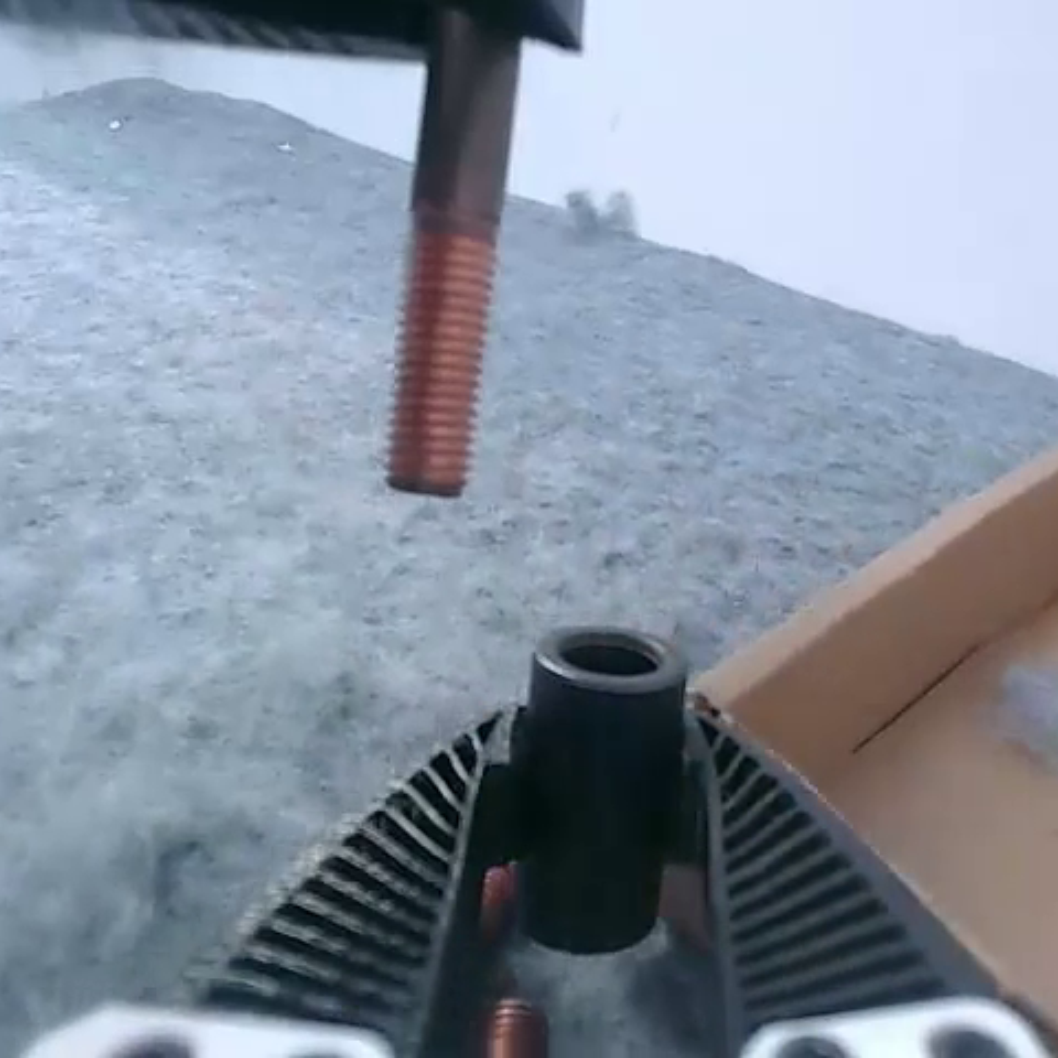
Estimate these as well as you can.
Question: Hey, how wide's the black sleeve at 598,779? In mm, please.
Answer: About 20 mm, judging by the image.

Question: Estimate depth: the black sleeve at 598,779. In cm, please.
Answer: Maybe 11.0 cm.

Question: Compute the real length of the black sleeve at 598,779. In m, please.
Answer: Somewhere around 0.037 m.

